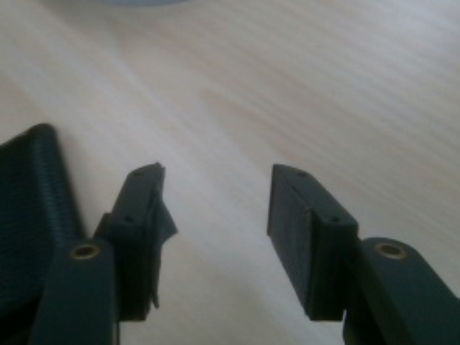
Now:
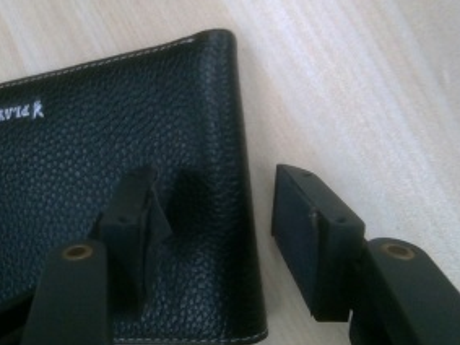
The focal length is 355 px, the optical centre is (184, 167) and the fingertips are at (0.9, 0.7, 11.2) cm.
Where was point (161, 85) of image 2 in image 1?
[6, 166]
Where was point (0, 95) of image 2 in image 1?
out of view
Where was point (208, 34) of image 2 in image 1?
[36, 128]
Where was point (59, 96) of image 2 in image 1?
out of view
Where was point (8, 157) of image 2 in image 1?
out of view
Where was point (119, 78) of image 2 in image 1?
out of view
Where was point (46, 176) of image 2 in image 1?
out of view
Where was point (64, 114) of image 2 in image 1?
out of view
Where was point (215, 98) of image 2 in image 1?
[48, 168]
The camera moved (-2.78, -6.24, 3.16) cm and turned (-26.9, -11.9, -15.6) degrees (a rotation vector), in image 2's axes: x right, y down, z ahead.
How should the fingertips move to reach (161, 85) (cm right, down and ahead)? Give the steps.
Match in image 1: (6, 166)
Lens distortion: small
Without the rotation = (6, 166) rotated by (26.9, 11.9, 15.6) degrees = (103, -49)
Shift in y = -49 − 85 = -134 px
Pixels from centre = -49 − 167 = -216 px
Depth = (focal length × move down − pixels from centre × move ahead) / shift = (355 × (-6.24) − (-216) × 3.16) / (-134) = (-2215.2 − (-682.56)) / (-134) = -1532.64 / (-134) = 11.4 cm
Right of the camera = (x − centre x) × depth / focal length = (161 − 184) × 11.4 / 355 = -0.7 cm
Down from the camera = (y − centre y) × depth / focal length = (85 − 167) × 11.4 / 355 = -2.6 cm
From the fingertips = (right, down, depth) − fingertips = (-0.7, -2.6, 11.4) − (0.9, 0.7, 11.2) = (-1.6, -3.3, 0.2) cm
Would closing now pinch that exact spot? no
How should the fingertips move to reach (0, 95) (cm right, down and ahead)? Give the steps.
Match in image 1: out of view, so can't triangulate
Estimated depth ≈ 14.1 cm
Right of the camera = (x − centre x) × depth / focal length = (0 − 184) × 14.1 / 355 = -7.3 cm
Down from the camera = (y − centre y) × depth / focal length = (95 − 167) × 14.1 / 355 = -2.9 cm
From the fingertips = (right, down, depth) − fingertips = (-7.3, -2.9, 14.1) − (0.9, 0.7, 11.2) = (-8.2, -3.6, 2.9) cm
Would closing now pinch that exact spot? no
